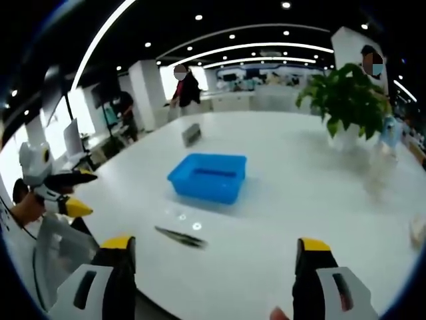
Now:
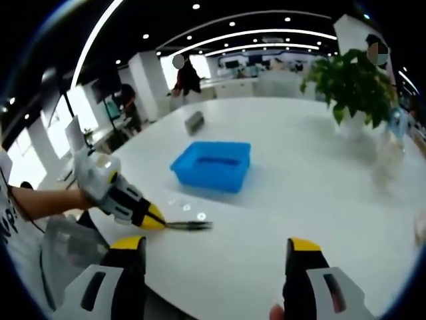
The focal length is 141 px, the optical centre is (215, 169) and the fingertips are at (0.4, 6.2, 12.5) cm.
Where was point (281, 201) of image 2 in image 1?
[276, 212]
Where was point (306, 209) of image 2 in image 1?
[301, 218]
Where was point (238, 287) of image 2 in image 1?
[235, 294]
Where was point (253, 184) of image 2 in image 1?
[248, 195]
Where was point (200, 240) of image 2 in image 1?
[196, 250]
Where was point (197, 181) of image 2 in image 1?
[193, 191]
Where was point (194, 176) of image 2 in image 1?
[190, 187]
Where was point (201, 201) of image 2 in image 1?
[197, 211]
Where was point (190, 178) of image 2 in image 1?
[187, 188]
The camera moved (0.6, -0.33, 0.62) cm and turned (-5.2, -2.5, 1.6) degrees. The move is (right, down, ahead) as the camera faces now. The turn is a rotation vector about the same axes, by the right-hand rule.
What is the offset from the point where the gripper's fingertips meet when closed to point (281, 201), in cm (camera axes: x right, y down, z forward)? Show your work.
Match in image 1: (276, 212)
Lens distortion: small
Corrected for the turn = (276, 212) rotated by (5.2, 2.5, -1.6) degrees = (283, 197)
Shift in y = 197 − 201 = -4 px, too small to triangulate
Depth ≈ 24.8 cm
Right of the camera ≈ 13.0 cm
Down from the camera ≈ 6.3 cm
From the fingertips = (right, down, depth) − fingertips = (13.0, 6.3, 24.8) − (0.4, 6.2, 12.5) = (12.6, 0.1, 12.3) cm
Between the fingers? no
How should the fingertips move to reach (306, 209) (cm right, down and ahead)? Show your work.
Match in image 1: (301, 218)
Lens distortion: too large to triangulate
Depth ≈ 21.9 cm
Right of the camera ≈ 17.3 cm
Down from the camera ≈ 7.5 cm
From the fingertips = (right, down, depth) − fingertips = (17.3, 7.5, 21.9) − (0.4, 6.2, 12.5) = (16.9, 1.3, 9.4) cm
Between the fingers? no
